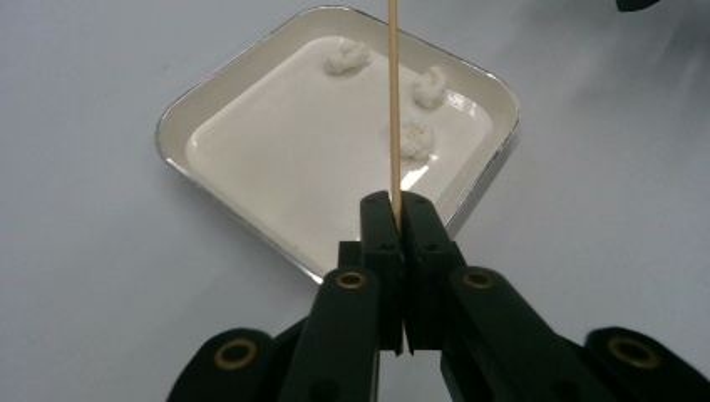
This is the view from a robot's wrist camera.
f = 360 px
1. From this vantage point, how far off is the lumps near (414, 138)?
That's 19.1 cm.
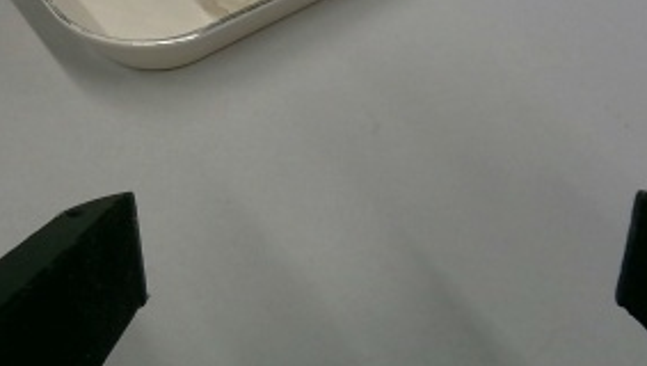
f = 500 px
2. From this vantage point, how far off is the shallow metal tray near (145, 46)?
That's 13.7 cm.
